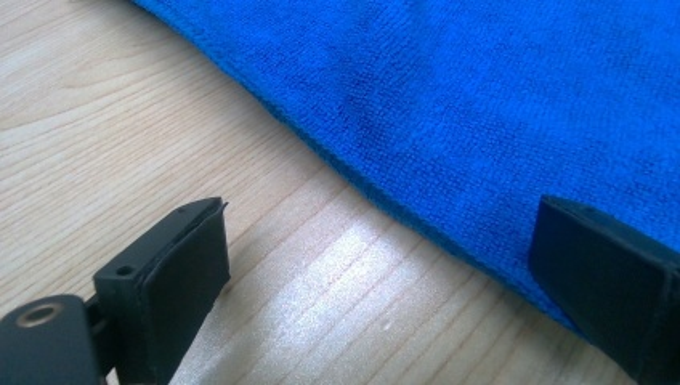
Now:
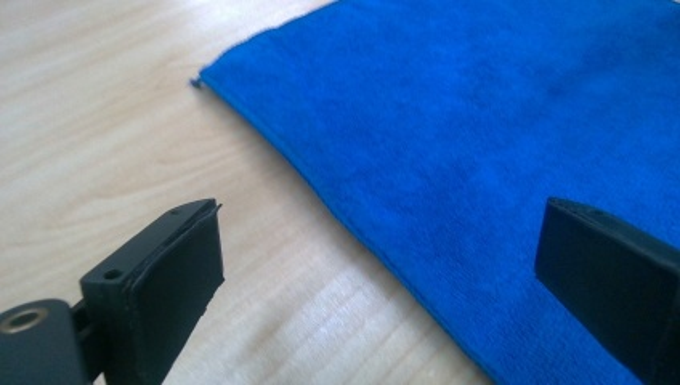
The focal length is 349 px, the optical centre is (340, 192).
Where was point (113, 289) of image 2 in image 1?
on the gripper
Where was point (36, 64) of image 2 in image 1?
out of view
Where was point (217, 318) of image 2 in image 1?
hidden
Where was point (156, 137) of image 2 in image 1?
[64, 58]
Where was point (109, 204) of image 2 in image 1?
[1, 138]
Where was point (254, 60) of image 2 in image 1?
out of view
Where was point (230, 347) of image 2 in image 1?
hidden
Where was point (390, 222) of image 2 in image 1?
[343, 141]
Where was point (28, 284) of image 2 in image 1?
out of view
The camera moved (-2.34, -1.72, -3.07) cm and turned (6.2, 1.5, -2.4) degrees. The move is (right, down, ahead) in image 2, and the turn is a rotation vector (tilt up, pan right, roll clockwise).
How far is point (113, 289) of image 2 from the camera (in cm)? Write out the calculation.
Same point in image 1: it moves with the camera, so can't triangulate
Depth by eye ≈ 5.6 cm
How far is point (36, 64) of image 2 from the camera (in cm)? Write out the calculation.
Same point in image 1: out of view, so can't triangulate
Depth by eye ≈ 21.1 cm
